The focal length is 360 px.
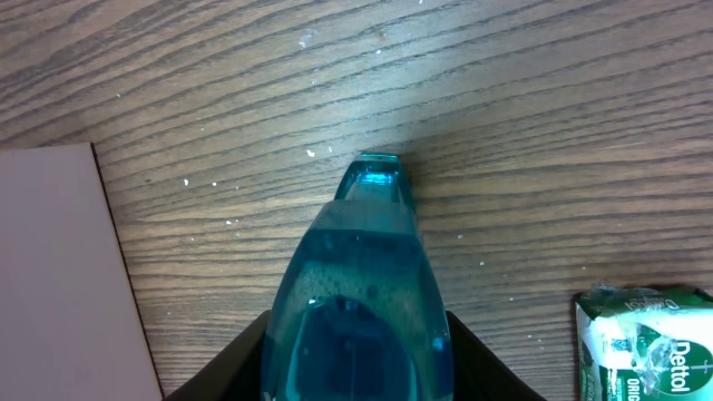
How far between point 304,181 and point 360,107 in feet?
0.160

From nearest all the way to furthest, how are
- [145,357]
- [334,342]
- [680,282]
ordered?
1. [334,342]
2. [680,282]
3. [145,357]

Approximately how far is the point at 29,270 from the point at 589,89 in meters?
0.273

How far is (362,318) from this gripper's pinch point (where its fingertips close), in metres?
0.033

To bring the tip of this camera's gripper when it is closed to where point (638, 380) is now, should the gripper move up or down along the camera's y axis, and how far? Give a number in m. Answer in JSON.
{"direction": "down", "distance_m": 0.048}

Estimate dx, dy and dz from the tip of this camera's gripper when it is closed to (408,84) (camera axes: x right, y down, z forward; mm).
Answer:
(27, -91, 81)

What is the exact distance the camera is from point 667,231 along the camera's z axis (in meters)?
0.173

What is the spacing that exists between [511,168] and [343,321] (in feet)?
0.470

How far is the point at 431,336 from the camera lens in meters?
0.071

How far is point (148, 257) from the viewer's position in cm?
22.1

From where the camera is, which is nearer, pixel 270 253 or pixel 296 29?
pixel 296 29

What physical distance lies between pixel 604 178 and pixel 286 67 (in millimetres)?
165

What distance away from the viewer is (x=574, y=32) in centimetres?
16.1

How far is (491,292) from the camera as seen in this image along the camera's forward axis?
7.62 inches

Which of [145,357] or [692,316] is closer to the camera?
[692,316]

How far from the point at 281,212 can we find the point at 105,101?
0.118 m

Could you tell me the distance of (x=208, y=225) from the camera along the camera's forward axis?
0.689 ft

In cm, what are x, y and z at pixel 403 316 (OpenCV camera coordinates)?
(0.9, 2.2, 6.6)

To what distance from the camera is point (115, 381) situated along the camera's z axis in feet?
0.672

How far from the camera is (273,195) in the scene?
0.200 metres

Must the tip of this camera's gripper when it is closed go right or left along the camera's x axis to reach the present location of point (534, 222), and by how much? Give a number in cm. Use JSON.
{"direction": "right", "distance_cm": 9.2}

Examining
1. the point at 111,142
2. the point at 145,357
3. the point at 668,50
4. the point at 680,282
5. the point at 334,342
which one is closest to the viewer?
the point at 334,342

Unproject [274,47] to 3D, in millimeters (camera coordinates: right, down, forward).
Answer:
(-40, -76, 182)

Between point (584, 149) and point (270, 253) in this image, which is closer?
point (584, 149)

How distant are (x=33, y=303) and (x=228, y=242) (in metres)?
0.091

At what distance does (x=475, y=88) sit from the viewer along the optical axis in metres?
0.172

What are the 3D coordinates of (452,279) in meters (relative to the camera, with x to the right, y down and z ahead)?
(0.054, 0.043, 0.195)
